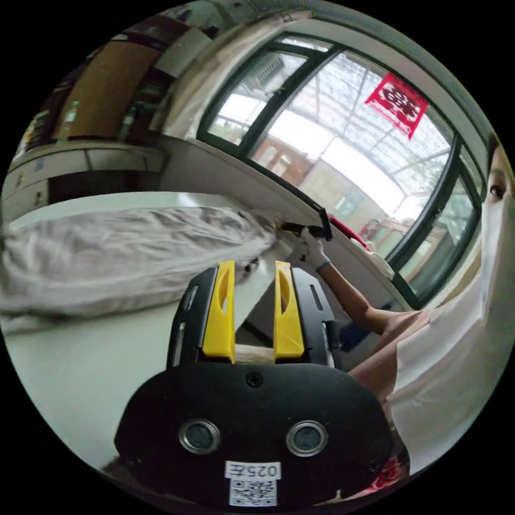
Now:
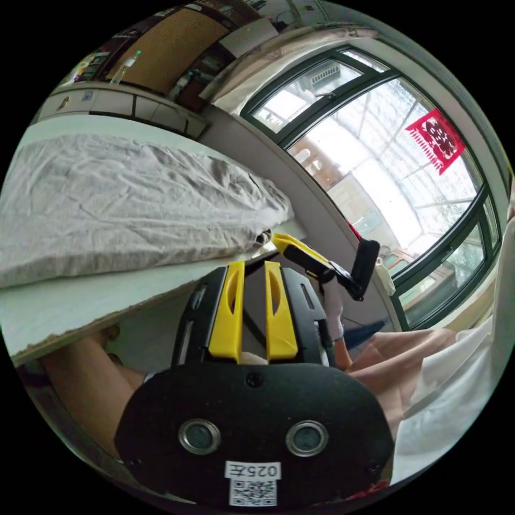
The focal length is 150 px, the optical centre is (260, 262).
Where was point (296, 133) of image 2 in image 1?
[257, 136]
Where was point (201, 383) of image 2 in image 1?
on the gripper
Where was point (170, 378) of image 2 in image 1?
on the gripper
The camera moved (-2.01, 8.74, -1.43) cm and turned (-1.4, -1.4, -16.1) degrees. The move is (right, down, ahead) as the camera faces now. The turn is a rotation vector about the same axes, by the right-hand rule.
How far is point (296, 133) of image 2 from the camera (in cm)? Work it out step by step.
Match in image 1: (257, 136)
Lens distortion: too large to triangulate
Depth ≈ 91.1 cm
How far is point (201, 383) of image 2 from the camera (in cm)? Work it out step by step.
Match in image 1: it moves with the camera, so can't triangulate
Depth ≈ 4.2 cm
